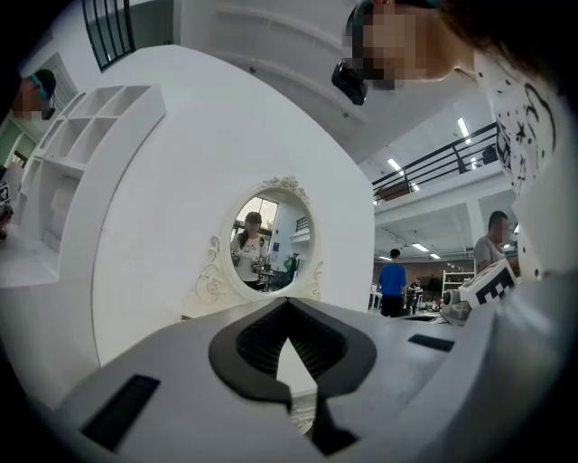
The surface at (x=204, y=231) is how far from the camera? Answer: 61.1 centimetres
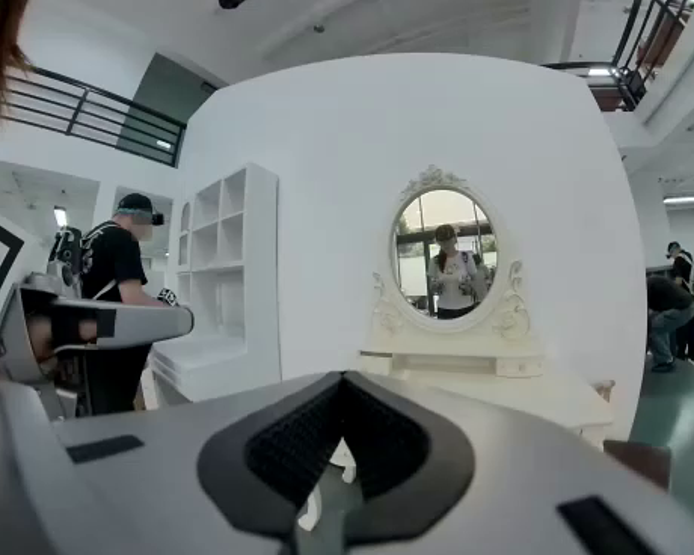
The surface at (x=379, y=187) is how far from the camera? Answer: 107.9 centimetres
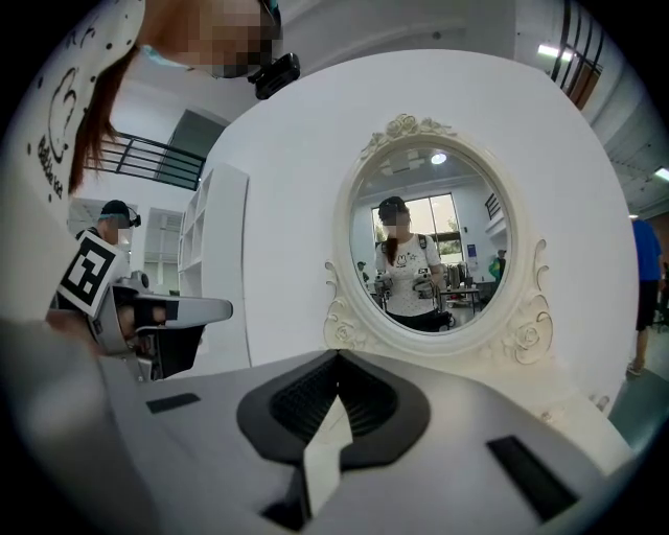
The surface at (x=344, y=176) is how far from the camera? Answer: 52.5 centimetres
